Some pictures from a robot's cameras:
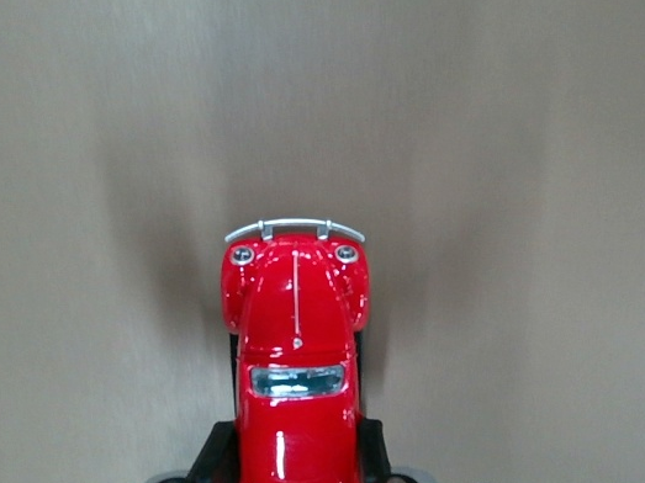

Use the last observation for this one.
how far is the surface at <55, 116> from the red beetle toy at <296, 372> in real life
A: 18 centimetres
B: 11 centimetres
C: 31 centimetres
B
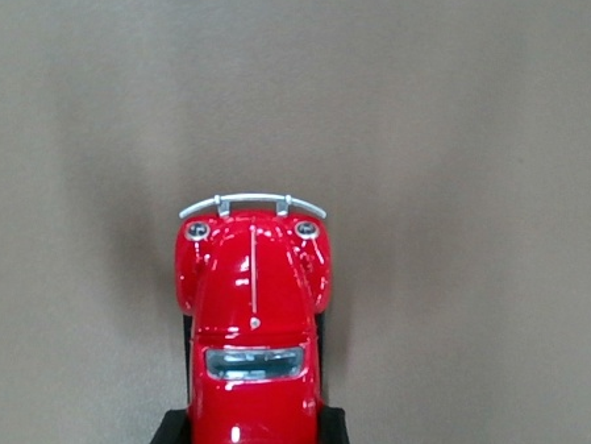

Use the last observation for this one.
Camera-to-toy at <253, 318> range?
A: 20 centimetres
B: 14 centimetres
B
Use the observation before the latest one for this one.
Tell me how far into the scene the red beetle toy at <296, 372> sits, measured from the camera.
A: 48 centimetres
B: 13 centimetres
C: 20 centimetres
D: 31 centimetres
B
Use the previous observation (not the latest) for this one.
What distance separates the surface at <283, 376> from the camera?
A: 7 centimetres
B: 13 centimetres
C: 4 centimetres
B
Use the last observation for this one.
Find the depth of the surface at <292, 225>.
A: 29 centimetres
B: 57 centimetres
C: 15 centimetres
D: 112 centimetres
C
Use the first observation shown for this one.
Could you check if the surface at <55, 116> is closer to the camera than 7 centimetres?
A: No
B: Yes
A
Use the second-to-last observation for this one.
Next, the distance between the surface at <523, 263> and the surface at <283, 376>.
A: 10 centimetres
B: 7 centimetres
A
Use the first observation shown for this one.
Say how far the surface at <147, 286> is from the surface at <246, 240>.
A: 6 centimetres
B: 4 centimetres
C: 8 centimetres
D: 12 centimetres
B
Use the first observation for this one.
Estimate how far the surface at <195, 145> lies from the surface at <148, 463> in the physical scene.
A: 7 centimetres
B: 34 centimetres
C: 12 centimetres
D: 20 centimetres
C
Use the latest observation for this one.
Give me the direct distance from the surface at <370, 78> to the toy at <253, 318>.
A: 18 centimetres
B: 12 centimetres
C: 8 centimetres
C
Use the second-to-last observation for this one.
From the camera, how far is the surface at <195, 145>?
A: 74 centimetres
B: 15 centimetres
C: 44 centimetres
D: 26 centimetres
B
